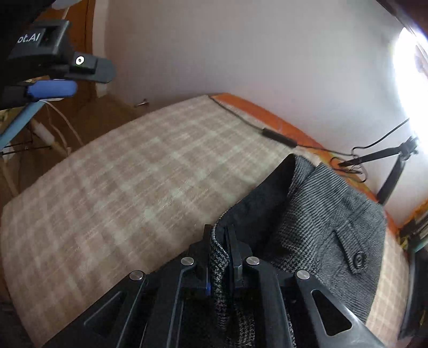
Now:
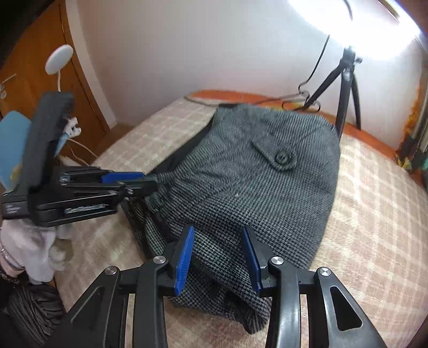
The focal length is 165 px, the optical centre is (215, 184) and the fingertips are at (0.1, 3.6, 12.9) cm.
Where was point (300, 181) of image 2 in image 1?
[362, 284]
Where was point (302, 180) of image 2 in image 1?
[363, 283]
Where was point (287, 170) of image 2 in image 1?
[359, 273]
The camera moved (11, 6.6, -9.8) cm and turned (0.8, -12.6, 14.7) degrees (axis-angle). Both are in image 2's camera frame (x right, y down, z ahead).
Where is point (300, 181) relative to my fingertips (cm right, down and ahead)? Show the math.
Same point in image 1: (362, 284)
Lens distortion: too large to triangulate
Depth by eye: about 15.3 cm
Right of the camera: about 8.7 cm
Down from the camera: about -0.4 cm
From the fingertips = (right, down, depth) - fingertips = (8.7, -0.4, 15.3) - (0.1, 3.6, 12.9) = (8.6, -4.0, 2.4) cm
Between the fingers? no
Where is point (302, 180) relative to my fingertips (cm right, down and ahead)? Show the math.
Same point in image 1: (363, 283)
Lens distortion: too large to triangulate
Depth by eye: about 15.3 cm
Right of the camera: about 8.9 cm
Down from the camera: about -0.5 cm
From the fingertips = (right, down, depth) - fingertips = (8.9, -0.5, 15.3) - (0.1, 3.6, 12.9) = (8.8, -4.1, 2.4) cm
Between the fingers? no
